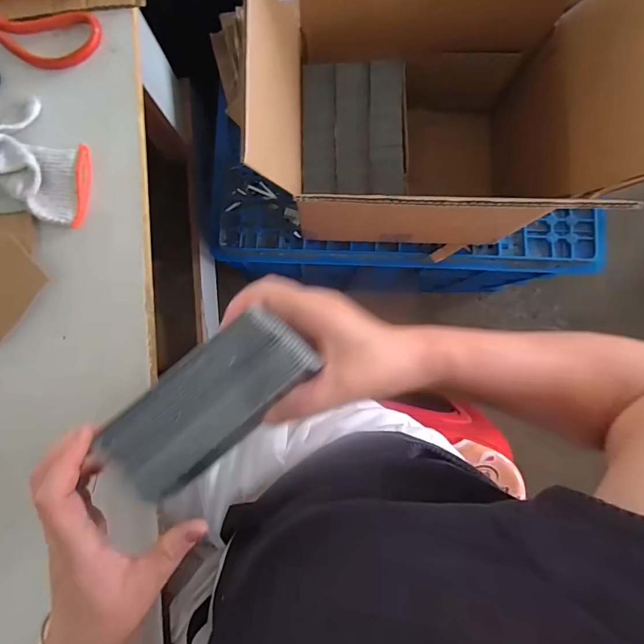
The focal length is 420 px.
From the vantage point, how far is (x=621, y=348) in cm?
29.1

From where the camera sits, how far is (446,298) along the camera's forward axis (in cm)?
114.4

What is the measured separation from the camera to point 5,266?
0.34 metres

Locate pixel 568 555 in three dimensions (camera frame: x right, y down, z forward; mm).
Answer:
(100, 94, 196)

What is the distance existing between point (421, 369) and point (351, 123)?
431 mm

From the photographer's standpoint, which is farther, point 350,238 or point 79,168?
point 350,238

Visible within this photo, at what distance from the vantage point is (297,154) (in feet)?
1.78

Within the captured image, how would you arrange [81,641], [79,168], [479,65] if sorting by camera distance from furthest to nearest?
[479,65] > [79,168] > [81,641]

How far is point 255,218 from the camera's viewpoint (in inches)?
28.55

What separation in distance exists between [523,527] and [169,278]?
761mm

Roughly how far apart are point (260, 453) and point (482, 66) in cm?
65.0

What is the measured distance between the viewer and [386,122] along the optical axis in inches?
23.04

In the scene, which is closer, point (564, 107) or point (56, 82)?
point (56, 82)

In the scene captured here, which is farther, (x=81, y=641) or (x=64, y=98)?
(x=64, y=98)

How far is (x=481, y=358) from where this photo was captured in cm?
29.3

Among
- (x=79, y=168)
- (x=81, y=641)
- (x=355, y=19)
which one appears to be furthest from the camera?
(x=355, y=19)

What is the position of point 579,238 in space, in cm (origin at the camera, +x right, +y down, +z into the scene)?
(41.5, -14.4, 73.0)

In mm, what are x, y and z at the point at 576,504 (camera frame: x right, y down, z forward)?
(117, 83, 222)

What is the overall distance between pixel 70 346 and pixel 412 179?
62.3cm

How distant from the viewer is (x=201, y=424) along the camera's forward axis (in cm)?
25.2

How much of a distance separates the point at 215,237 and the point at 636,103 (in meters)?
0.59

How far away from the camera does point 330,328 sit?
0.27 m

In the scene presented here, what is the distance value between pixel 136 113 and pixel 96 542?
330mm
